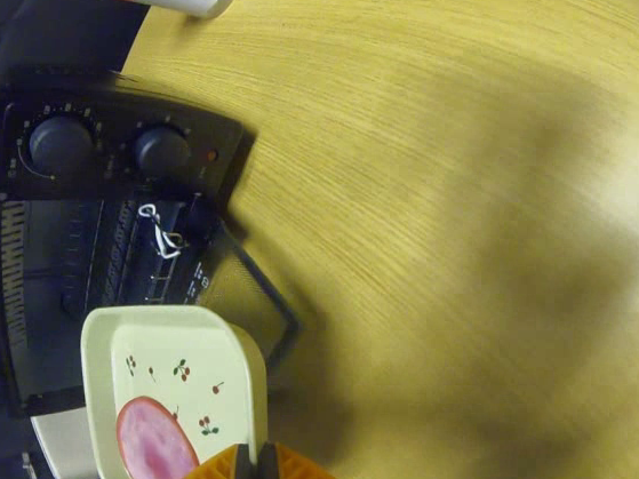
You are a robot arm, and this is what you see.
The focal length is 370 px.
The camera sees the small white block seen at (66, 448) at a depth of 38.9 centimetres.
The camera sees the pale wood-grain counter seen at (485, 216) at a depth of 18.0 centimetres.
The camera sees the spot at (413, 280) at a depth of 20.7 centimetres.
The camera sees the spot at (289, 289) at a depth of 26.8 centimetres.
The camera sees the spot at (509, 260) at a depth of 17.1 centimetres.
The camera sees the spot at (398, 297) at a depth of 21.4 centimetres.
